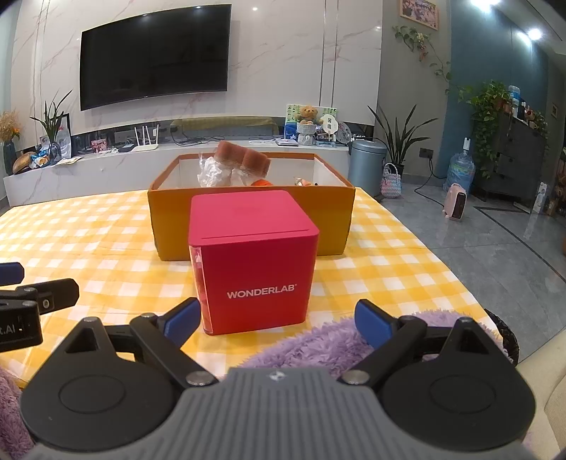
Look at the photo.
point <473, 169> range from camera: 74.0 in
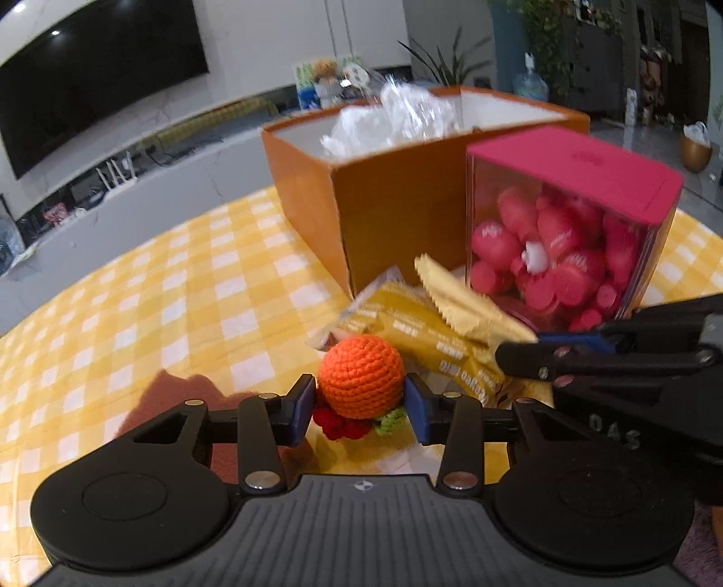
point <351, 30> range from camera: 55.5 in
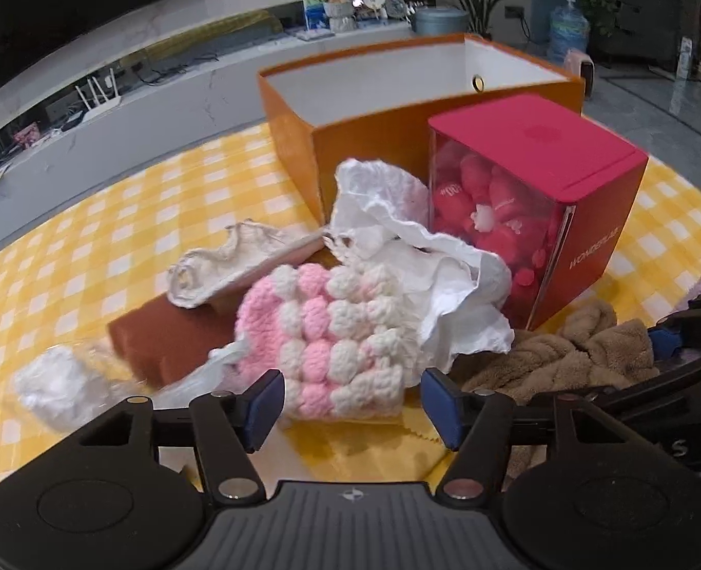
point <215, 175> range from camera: 17.5 in
